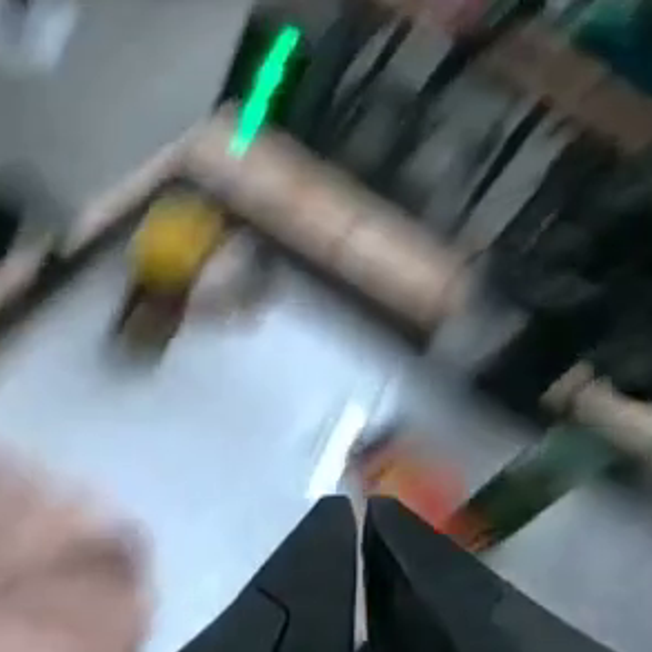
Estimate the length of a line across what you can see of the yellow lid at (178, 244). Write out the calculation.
Real span ≈ 5.8 cm
Opposite edges: (143, 223), (206, 261)
Span in the image = √((206 - 143)² + (261 - 223)²) = 74 px
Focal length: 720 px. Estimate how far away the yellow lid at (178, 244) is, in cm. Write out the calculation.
Distance from the camera = focal length × real span / span in the image = 720 × 5.8 / 74 = 56.4 cm
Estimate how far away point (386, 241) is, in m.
0.772
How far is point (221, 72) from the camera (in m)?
2.747
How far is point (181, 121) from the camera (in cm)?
242.7
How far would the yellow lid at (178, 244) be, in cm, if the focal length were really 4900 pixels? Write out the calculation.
Distance from the camera = focal length × real span / span in the image = 4900 × 5.8 / 74 = 384.1 cm
